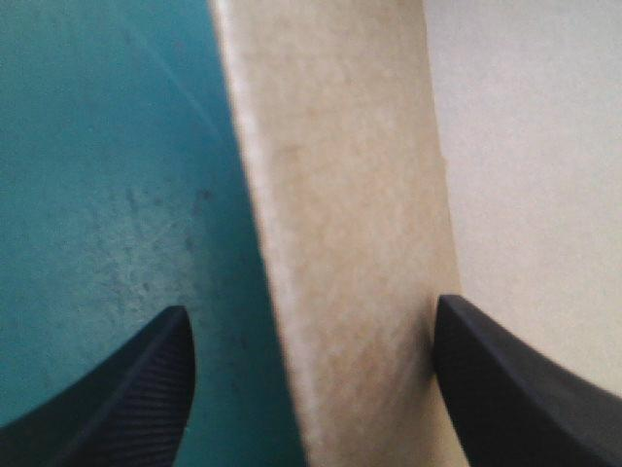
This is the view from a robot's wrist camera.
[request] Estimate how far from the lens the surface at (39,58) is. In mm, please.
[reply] 172 millimeters
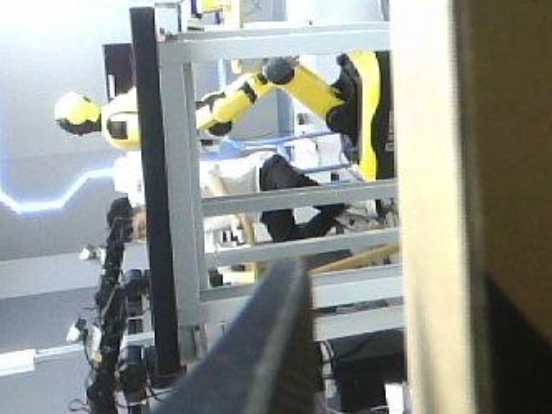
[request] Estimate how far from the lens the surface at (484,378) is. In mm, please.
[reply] 84 millimeters
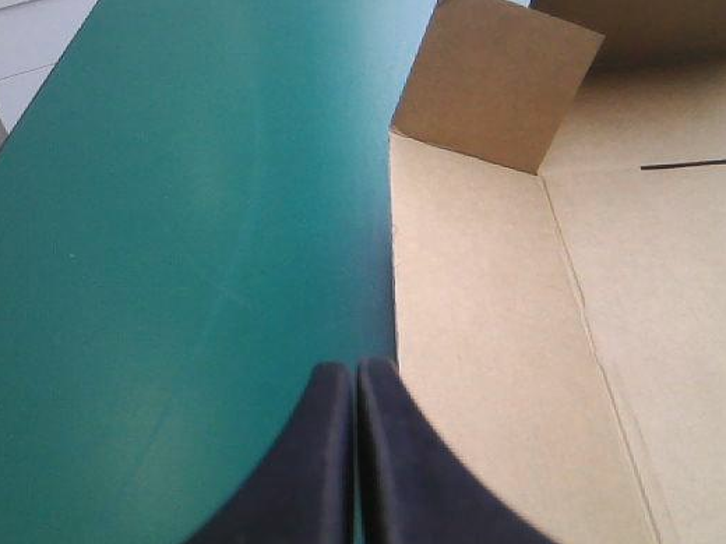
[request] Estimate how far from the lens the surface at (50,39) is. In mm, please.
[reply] 1247 millimeters
